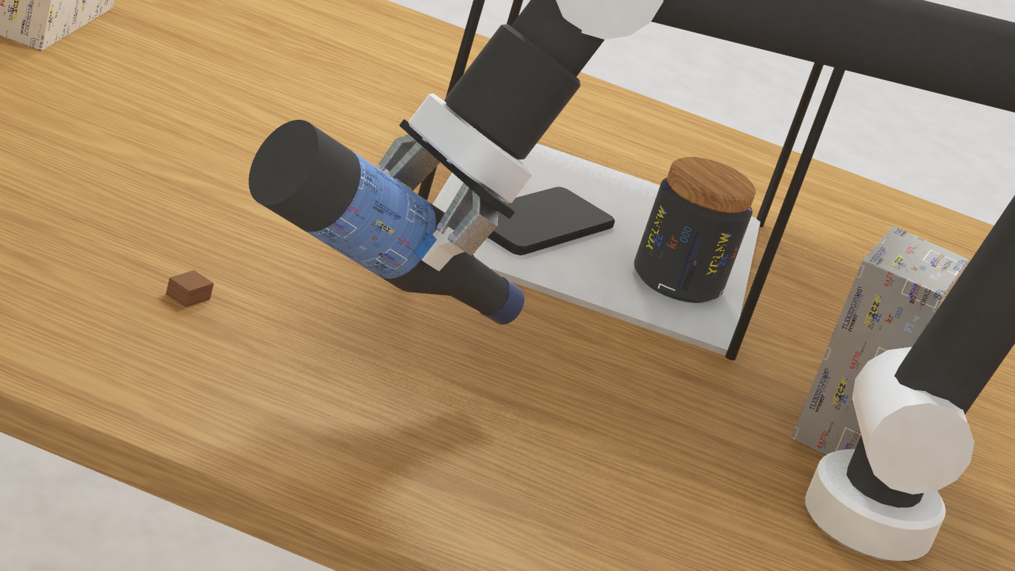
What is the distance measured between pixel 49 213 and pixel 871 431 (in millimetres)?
627

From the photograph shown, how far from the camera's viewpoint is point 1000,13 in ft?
17.669

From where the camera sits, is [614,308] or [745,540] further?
[614,308]

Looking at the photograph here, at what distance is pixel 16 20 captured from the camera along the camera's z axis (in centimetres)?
176.8

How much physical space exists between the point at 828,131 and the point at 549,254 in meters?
2.618

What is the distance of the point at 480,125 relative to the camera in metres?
1.317

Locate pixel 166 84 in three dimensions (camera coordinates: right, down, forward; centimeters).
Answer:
(-30.1, -17.7, 178.6)

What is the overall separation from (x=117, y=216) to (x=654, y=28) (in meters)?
3.048

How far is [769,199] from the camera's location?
1.861m

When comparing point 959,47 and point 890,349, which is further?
point 890,349

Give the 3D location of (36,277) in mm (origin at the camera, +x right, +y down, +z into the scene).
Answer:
(-333, -6, 1434)

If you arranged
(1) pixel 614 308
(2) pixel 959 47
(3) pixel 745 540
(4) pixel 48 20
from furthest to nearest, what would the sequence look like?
(4) pixel 48 20 → (1) pixel 614 308 → (3) pixel 745 540 → (2) pixel 959 47

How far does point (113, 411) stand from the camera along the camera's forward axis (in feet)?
4.306

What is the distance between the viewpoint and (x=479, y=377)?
4.868 feet

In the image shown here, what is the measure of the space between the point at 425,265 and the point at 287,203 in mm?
118

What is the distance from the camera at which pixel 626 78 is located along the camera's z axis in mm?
4154

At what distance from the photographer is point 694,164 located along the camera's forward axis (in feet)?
5.490

